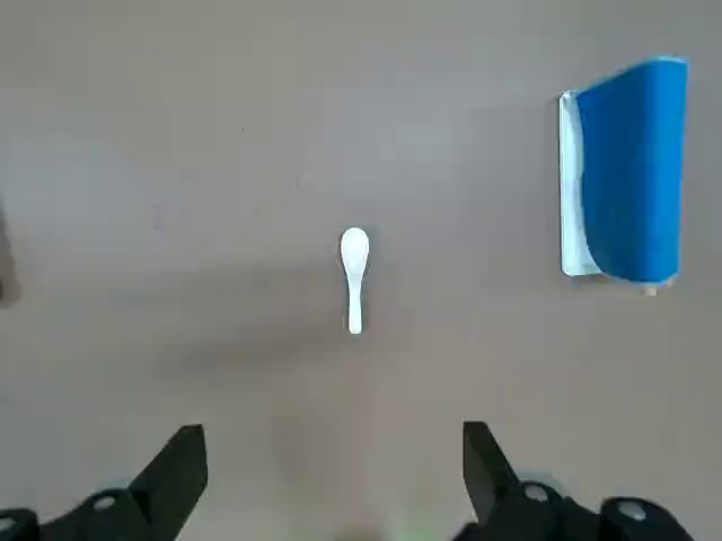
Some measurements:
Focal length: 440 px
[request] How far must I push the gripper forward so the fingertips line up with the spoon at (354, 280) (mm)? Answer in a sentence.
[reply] The approach depth from the fingertips to the spoon at (354, 280) is about 428mm.
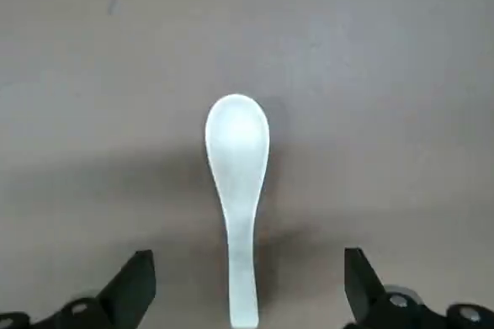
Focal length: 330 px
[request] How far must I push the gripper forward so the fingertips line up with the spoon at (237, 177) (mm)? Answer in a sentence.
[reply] The approach depth from the fingertips to the spoon at (237, 177) is about 35mm.
